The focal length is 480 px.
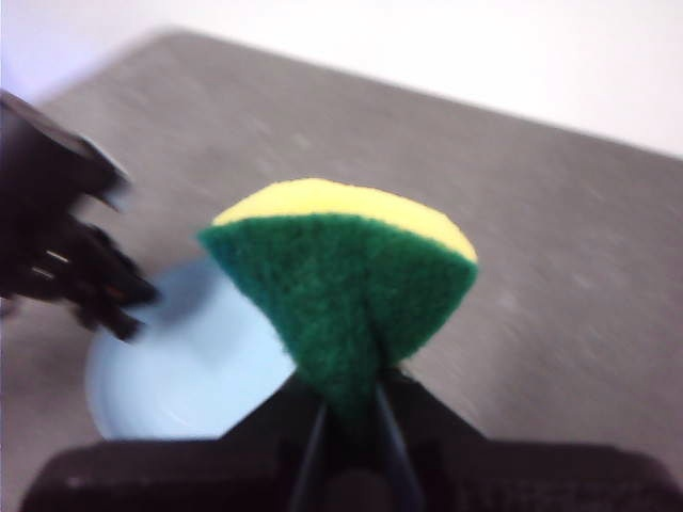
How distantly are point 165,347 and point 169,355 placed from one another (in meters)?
0.010

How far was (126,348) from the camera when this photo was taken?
0.448 m

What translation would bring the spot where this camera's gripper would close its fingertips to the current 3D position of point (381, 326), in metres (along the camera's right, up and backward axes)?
(0.007, 0.010, 0.031)

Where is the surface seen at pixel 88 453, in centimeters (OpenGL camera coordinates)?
(-3.0, -2.3, -5.6)

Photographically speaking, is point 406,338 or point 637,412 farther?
point 637,412

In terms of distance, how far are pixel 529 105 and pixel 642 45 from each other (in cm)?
15.1

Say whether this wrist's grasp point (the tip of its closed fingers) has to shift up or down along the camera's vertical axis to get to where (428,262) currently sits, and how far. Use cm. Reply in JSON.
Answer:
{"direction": "up", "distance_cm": 2.4}

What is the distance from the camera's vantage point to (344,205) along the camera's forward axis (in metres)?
0.094

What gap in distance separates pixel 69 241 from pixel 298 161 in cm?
33.8

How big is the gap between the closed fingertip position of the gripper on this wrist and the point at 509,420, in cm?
33.9

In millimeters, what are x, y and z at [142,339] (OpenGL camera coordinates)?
(-197, -81, -460)

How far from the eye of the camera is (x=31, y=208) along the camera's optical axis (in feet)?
1.035

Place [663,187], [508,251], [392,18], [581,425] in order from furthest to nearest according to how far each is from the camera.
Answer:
[392,18]
[663,187]
[508,251]
[581,425]

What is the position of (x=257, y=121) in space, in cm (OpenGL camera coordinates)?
(-13.5, 19.6, -70.4)

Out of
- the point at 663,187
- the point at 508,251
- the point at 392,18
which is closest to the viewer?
the point at 508,251

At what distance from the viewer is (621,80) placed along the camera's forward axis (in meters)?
0.609

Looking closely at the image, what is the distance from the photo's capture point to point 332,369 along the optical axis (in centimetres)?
9.8

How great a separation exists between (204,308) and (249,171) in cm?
22.2

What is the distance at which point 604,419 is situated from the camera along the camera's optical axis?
419mm

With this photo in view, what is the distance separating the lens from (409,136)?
680mm

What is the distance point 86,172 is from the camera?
334 mm

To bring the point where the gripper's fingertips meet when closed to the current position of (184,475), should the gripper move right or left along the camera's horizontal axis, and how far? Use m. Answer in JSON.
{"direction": "left", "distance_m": 0.018}

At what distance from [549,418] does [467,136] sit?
1.327 ft

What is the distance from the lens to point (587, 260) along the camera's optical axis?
1.746 feet

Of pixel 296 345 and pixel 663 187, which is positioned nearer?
pixel 296 345

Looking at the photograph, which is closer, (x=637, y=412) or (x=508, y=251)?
(x=637, y=412)

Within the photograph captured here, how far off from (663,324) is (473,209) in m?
0.229
